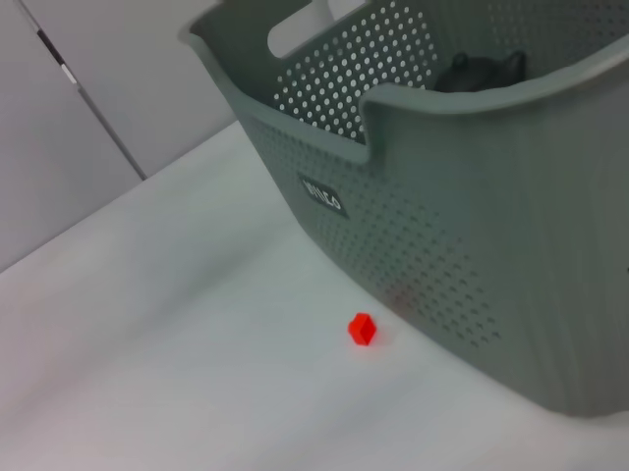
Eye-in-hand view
depth of the storage bin at [473, 208]: 222 mm.
depth of the small red block at [361, 328]: 387 mm.
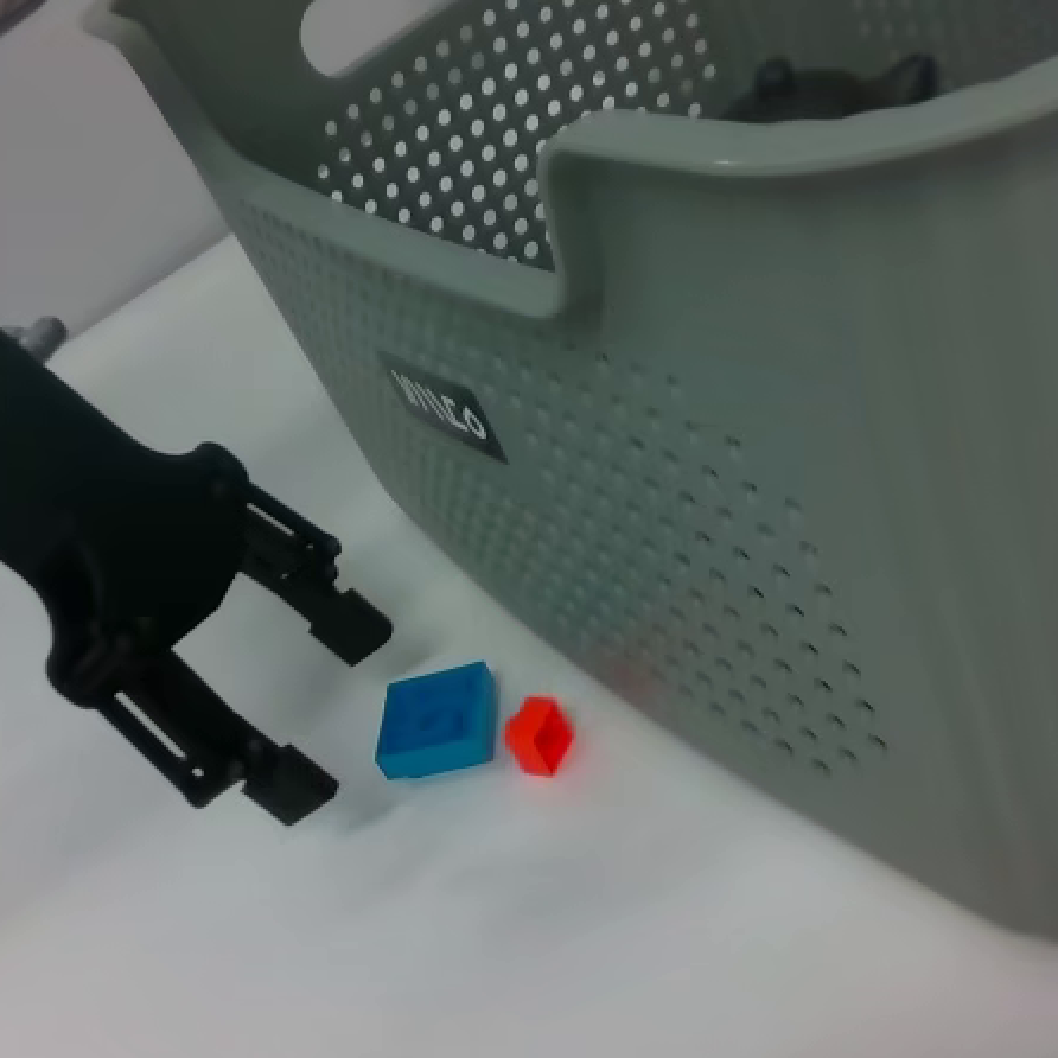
depth of the storage bin at [769, 409]: 224 mm.
depth of the small red block at [542, 736]: 383 mm.
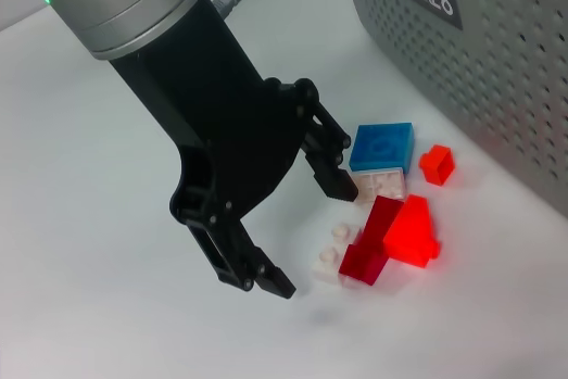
depth of the bright red block at [436, 164]: 349 mm.
depth of the blue block at [383, 146]: 379 mm.
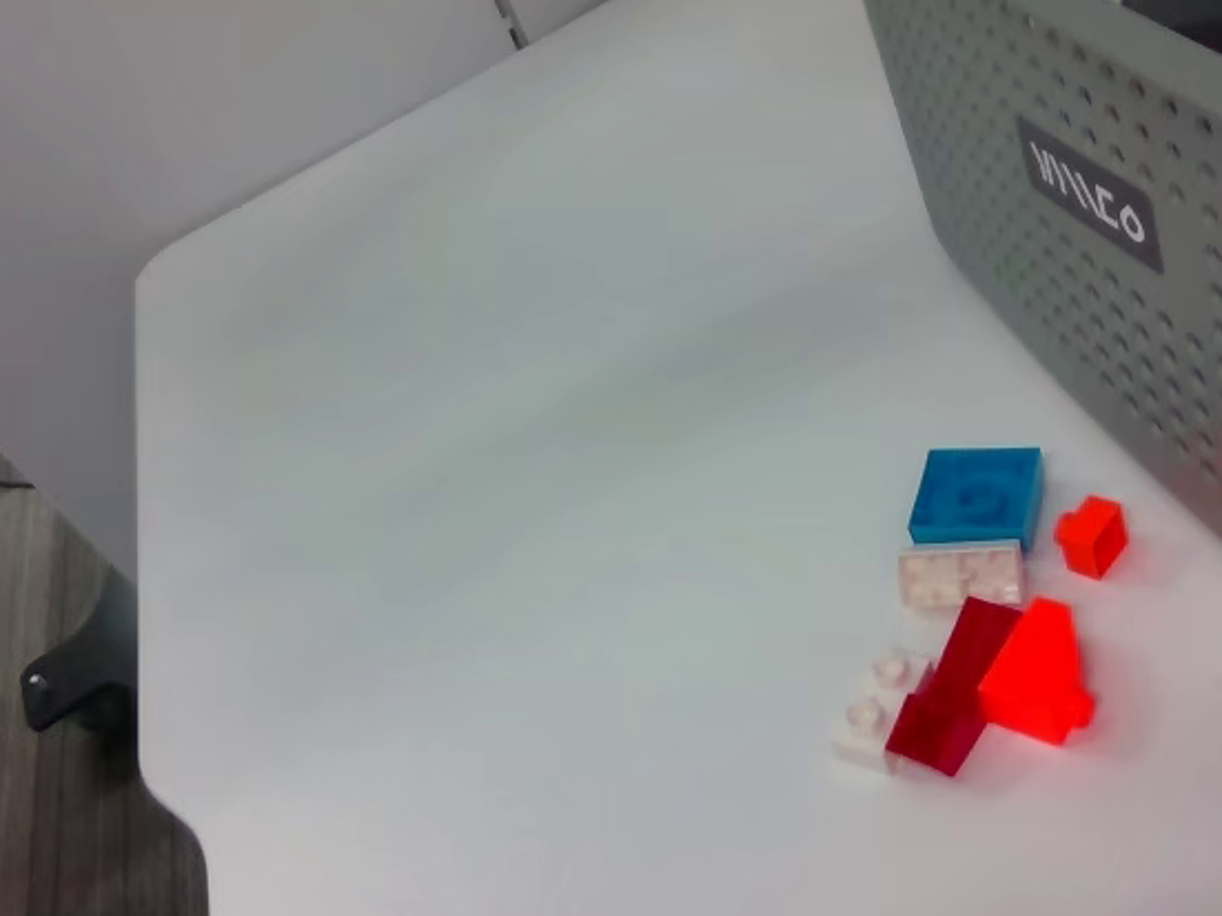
depth of the bright red block at [1090, 533]: 355 mm.
depth of the blue block at [981, 495]: 384 mm.
